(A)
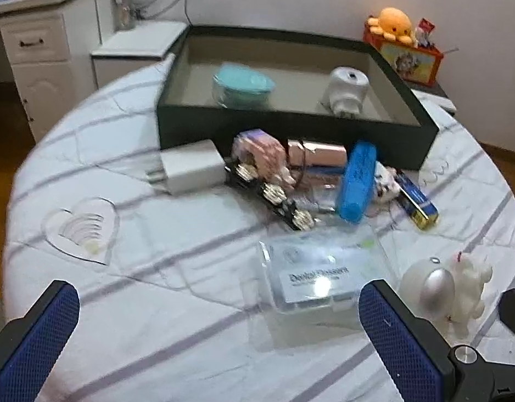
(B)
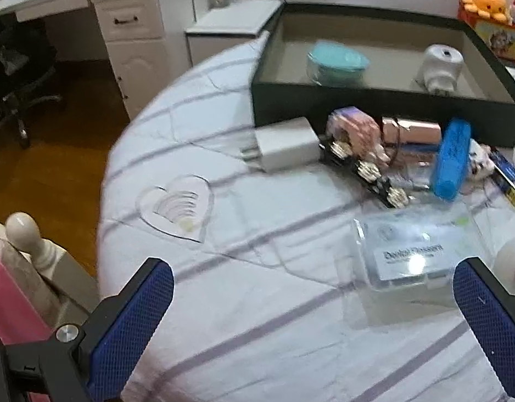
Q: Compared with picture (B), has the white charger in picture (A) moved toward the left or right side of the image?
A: left
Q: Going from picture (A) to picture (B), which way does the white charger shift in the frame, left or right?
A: right
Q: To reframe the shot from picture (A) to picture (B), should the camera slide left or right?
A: left
